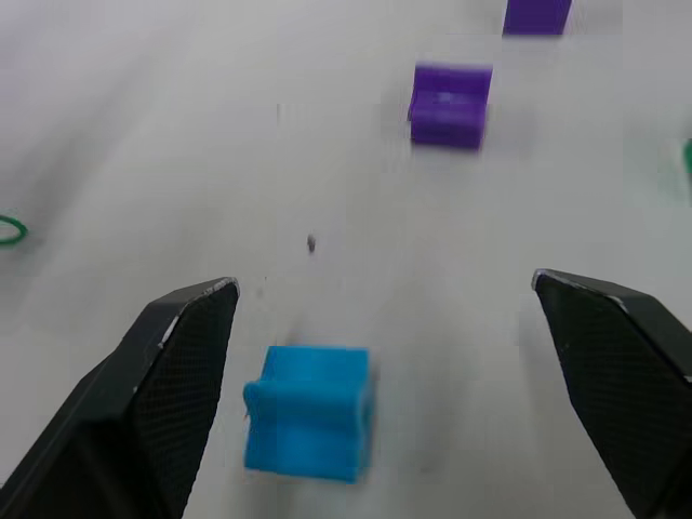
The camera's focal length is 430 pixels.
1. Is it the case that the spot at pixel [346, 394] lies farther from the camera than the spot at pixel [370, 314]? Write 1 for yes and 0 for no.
0
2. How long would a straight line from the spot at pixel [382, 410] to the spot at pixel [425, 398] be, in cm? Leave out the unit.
1.3
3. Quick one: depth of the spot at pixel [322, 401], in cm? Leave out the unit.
10.7
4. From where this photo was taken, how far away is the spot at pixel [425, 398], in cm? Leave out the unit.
12.6
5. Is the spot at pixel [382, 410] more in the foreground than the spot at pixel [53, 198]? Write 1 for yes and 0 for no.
1
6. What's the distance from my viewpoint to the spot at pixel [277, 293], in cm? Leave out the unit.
15.7
